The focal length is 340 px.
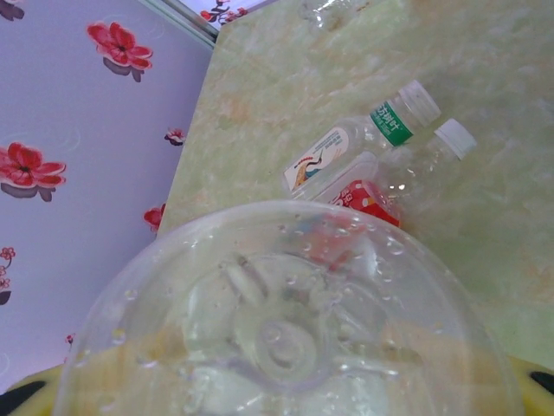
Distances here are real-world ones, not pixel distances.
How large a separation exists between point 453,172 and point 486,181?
0.093 feet

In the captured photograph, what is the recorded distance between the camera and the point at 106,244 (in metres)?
0.65

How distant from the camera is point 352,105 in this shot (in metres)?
0.39

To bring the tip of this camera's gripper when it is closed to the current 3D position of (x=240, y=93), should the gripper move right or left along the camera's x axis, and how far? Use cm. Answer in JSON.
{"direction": "left", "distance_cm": 6.7}

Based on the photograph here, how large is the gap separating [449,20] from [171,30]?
554 mm

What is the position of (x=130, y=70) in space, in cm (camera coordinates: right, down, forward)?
(-28.5, -26.3, 63.9)

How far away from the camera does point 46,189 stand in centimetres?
57.3

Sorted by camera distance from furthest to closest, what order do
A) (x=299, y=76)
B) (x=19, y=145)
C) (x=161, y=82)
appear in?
1. (x=161, y=82)
2. (x=19, y=145)
3. (x=299, y=76)

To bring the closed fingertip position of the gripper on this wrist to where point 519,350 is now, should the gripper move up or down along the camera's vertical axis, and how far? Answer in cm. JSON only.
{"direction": "down", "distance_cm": 6.2}

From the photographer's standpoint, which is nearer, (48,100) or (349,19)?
(349,19)

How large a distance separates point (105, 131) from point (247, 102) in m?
0.29

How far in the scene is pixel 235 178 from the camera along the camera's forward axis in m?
0.51

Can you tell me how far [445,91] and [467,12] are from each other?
0.08m

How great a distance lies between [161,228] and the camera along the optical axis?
63.7cm

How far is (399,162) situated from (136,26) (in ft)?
1.91

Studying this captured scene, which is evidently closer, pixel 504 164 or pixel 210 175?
pixel 504 164

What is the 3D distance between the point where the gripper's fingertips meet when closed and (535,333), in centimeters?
22.5

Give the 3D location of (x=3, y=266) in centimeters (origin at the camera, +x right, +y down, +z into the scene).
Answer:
(-45.2, 9.5, 54.6)

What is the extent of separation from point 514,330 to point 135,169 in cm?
64.9

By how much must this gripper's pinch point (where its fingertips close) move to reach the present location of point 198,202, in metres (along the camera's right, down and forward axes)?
(-0.138, -0.047, 0.475)

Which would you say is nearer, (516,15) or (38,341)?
(516,15)

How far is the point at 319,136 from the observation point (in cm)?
41.1

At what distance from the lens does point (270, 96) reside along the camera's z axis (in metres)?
0.50

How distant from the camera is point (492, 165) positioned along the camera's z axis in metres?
0.27

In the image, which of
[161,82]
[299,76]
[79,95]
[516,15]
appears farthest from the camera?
[161,82]

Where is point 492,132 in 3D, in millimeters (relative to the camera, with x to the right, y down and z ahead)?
(177, -63, 277)

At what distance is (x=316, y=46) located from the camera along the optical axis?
18.00 inches
